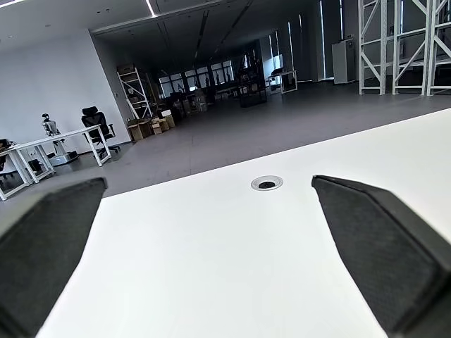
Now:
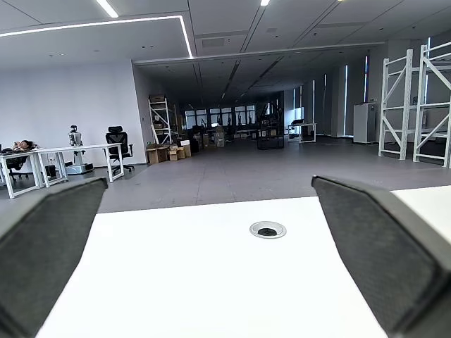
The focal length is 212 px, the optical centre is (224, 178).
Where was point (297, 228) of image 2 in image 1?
[291, 177]
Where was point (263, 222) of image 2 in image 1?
[262, 177]
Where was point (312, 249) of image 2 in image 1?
[306, 191]
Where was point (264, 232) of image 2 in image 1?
[264, 185]
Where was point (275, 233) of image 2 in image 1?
[273, 185]
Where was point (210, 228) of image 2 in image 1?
[216, 190]
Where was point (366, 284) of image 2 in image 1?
on the gripper
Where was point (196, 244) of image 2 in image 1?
[208, 205]
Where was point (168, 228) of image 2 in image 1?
[179, 197]
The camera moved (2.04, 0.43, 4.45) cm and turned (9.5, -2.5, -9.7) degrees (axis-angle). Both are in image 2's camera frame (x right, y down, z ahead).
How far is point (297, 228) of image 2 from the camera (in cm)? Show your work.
Same point in image 1: (291, 177)
Lens distortion: small
With the camera's turn undone = (291, 177) rotated by (-9.5, 2.5, 9.7) degrees = (299, 225)
Disparity in y = 225 − 228 = -3 px, too small to triangulate
Depth by eye ≈ 40.8 cm
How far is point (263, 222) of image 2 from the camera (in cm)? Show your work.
Same point in image 1: (262, 177)
Lens distortion: small
With the camera's turn undone = (262, 177) rotated by (-9.5, 2.5, 9.7) degrees = (269, 220)
Disparity in x = 269 − 263 = 6 px, too small to triangulate
Depth by eye ≈ 44.2 cm
